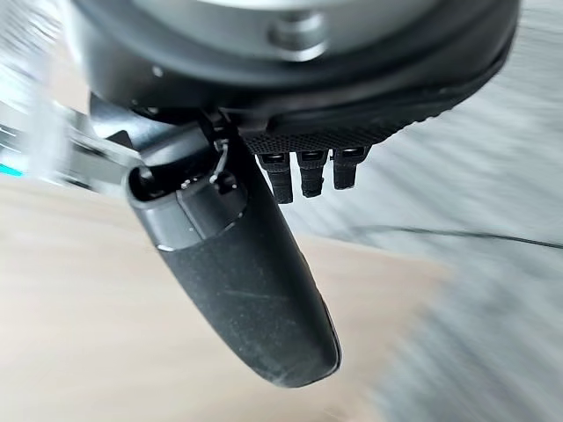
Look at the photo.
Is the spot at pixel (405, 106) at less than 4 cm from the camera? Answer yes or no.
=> no
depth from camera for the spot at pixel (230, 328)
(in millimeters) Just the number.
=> 80
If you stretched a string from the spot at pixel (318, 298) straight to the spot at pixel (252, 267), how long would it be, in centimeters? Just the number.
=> 3
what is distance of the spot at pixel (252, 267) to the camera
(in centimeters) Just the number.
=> 7
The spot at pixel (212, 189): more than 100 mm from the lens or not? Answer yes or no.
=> no
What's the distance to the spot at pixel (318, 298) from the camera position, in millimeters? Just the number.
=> 95
